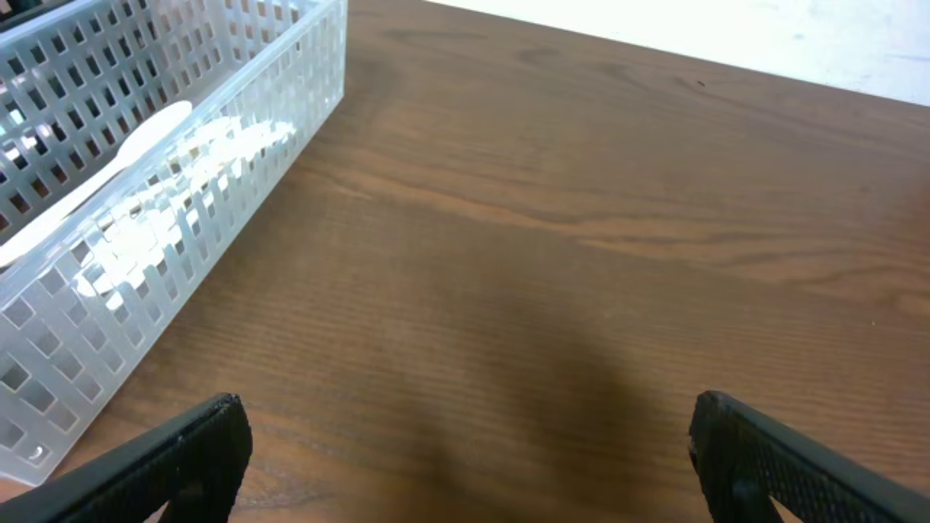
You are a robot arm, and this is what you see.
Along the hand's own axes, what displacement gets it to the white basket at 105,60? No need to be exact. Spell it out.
Left by two hundred twenty-seven millimetres, up by sixty-three millimetres, forward by two hundred forty-seven millimetres
